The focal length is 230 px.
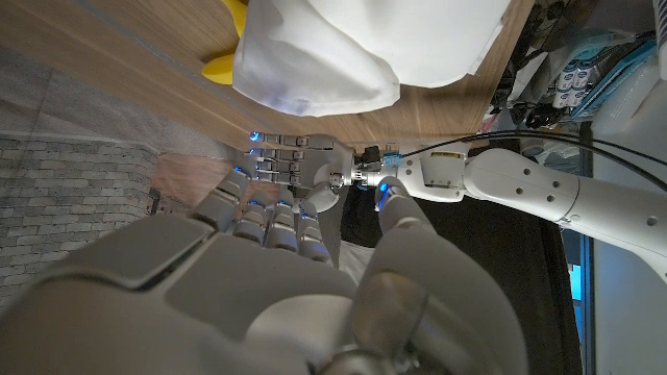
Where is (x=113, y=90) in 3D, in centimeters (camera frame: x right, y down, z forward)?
(-45.2, -19.9, 48.4)

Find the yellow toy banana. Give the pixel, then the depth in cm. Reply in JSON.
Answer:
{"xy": [221, 65], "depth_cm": 31.9}

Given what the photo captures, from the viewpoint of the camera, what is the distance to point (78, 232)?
0.497 meters

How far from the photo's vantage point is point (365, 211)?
1.222 m

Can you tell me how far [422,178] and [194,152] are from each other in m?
0.672

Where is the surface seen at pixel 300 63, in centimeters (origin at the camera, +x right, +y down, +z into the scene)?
(-2.4, -10.0, 19.2)

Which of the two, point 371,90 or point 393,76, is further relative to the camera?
point 393,76

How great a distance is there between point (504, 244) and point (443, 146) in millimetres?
1656

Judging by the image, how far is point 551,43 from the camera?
3.686 ft

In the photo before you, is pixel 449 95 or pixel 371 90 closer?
pixel 371 90

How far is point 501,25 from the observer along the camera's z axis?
22.1 centimetres

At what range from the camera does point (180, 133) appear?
2.191 feet

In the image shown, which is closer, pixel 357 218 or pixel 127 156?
pixel 127 156

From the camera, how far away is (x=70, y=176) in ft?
1.570

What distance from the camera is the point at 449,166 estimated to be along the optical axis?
0.331 metres

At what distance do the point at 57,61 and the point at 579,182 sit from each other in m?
0.816

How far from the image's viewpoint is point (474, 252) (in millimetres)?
1621

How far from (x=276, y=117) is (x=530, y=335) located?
1.912 m

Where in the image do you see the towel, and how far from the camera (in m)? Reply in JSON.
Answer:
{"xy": [354, 47], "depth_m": 0.195}
